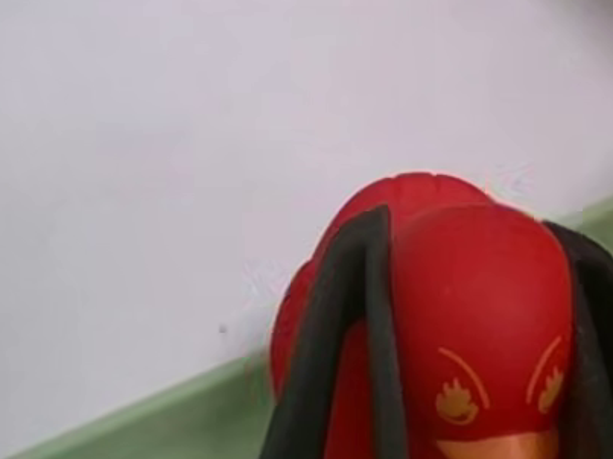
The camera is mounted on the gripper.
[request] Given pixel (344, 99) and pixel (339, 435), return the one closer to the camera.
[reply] pixel (339, 435)
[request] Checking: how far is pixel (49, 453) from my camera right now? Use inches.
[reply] 6.5 in
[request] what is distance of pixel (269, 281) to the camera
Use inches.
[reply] 7.6 in
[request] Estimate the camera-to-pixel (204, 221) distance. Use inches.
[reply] 8.2 in
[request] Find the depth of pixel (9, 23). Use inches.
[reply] 10.4 in
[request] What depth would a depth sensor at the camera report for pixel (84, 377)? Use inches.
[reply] 7.3 in
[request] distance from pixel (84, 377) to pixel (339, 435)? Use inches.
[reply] 3.6 in
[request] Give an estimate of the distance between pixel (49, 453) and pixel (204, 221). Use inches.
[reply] 2.4 in
